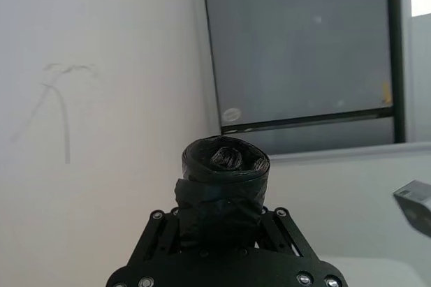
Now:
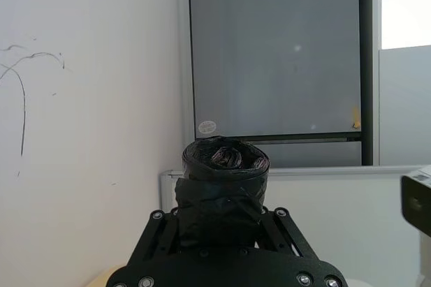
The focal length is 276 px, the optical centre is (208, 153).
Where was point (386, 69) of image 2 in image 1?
[419, 37]
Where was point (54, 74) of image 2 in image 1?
[88, 84]
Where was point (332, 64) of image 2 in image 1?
[358, 38]
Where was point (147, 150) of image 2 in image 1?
[175, 144]
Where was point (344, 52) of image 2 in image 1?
[370, 23]
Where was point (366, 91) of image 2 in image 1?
[396, 63]
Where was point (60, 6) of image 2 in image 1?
[86, 18]
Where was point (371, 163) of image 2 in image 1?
[403, 139]
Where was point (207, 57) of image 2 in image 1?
[226, 44]
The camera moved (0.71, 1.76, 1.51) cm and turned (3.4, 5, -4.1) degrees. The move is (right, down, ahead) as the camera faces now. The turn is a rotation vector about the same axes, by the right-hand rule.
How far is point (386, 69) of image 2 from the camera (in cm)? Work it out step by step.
In image 1: (419, 37)
Lens distortion: small
With the camera's turn undone = (419, 37) rotated by (-3.4, -5, 4.1) degrees = (386, 75)
Shift in y = 75 - 69 = 6 px, too small to triangulate
Depth by eye: about 87.8 cm
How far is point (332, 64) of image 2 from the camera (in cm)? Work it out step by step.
In image 1: (358, 38)
Lens distortion: small
With the camera's turn undone = (358, 38) rotated by (-3.4, -5, 4.1) degrees = (332, 71)
Shift in y = 71 - 64 = 7 px, too small to triangulate
Depth by eye: about 92.1 cm
